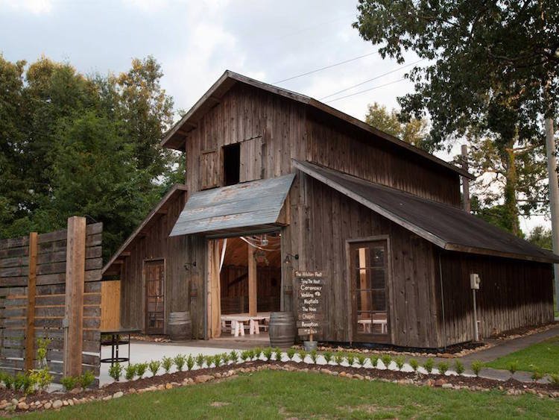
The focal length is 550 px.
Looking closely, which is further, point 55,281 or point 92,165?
point 92,165

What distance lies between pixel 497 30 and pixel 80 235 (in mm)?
9159

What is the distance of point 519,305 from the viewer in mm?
15414

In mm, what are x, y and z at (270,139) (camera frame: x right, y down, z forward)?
(-225, -1695, 13211)

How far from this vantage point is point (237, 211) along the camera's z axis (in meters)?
12.5

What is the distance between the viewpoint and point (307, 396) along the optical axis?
6.20m

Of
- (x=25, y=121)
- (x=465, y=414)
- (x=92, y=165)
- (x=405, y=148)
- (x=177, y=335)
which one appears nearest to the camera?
(x=465, y=414)

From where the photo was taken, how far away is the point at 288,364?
28.3 ft

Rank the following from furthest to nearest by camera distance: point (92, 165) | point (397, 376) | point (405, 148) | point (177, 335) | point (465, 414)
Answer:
1. point (92, 165)
2. point (405, 148)
3. point (177, 335)
4. point (397, 376)
5. point (465, 414)

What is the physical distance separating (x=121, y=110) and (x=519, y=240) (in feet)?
73.3

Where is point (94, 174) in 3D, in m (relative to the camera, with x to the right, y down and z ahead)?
(-7.55, -1.46, 22.27)

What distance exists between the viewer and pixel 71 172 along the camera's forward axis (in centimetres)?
2256

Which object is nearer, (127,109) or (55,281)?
(55,281)

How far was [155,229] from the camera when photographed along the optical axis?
15289 millimetres

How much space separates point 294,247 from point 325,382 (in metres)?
5.53

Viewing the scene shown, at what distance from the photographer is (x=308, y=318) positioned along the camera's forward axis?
11.1 metres

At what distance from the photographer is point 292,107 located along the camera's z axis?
12906 mm

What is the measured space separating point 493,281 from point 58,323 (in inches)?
413

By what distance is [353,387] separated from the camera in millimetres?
6613

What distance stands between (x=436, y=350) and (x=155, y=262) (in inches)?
325

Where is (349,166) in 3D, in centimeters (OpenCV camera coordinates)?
(178, -111, 1397)

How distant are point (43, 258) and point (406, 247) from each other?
645 centimetres

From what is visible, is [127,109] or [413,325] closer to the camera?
[413,325]
